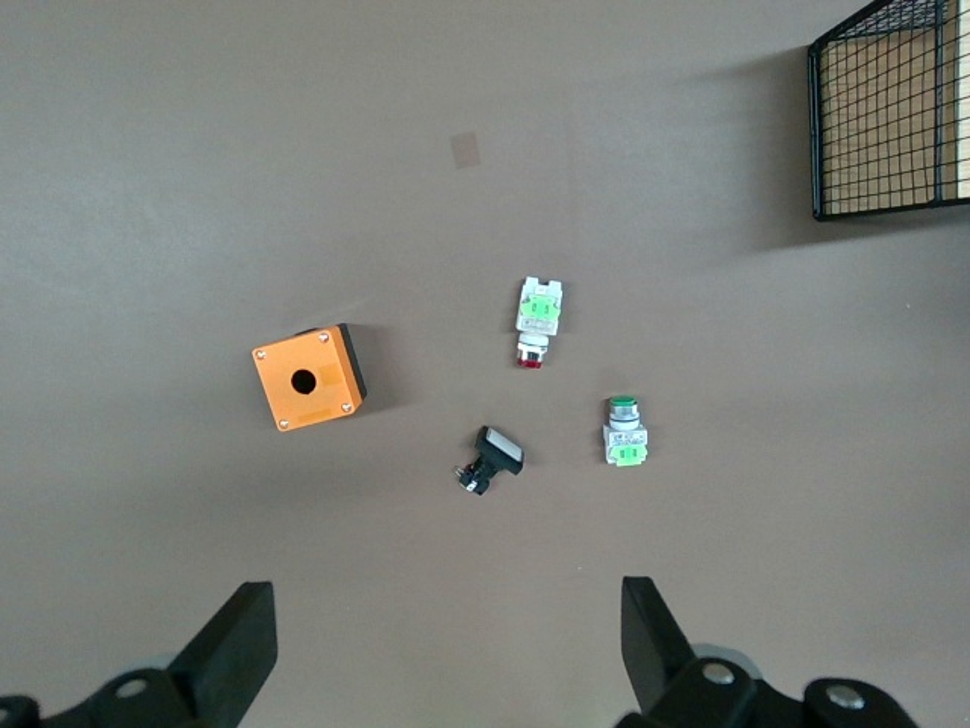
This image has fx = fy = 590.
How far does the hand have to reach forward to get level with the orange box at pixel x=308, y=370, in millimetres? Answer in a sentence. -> The axial distance from the jaws to the orange box at pixel x=308, y=370 is 353 millimetres.
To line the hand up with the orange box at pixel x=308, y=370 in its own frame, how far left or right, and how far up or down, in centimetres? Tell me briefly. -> Shift 14.9 centimetres left and 3.1 centimetres up.
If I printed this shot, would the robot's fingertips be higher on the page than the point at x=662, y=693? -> Yes.
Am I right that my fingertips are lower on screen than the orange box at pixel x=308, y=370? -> Yes.
